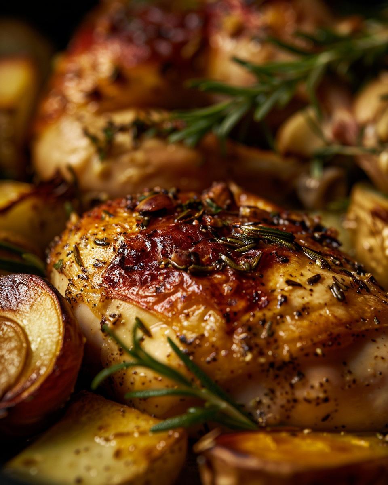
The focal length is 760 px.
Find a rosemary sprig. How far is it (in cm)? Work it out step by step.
Position in the image: (183, 388)
Endpoints: (103, 329), (251, 429)
Apparent size = √((251 − 103)² + (429 − 329)²) = 179 px
True size ≈ 5.6 cm
Depth = focal length × true size ÷ apparent size = 760 × 5.6 ÷ 179 = 23.8 cm
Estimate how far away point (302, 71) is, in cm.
36.1
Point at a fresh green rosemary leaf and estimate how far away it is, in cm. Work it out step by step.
Position in the image: (160, 393)
Endpoints: (124, 396), (197, 392)
Apparent size = √((197 − 124)² + (396 − 392)²) = 73 px
True size ≈ 2.3 cm
Depth = focal length × true size ÷ apparent size = 760 × 2.3 ÷ 73 = 23.9 cm
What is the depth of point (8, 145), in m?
0.396
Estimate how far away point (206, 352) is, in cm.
24.2
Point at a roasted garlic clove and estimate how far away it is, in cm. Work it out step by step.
Position in the image: (322, 187)
Endpoints: (298, 197), (345, 179)
Apparent size = √((345 − 298)² + (197 − 179)²) = 50 px
True size ≈ 2.4 cm
Depth = focal length × true size ÷ apparent size = 760 × 2.4 ÷ 50 = 36.5 cm
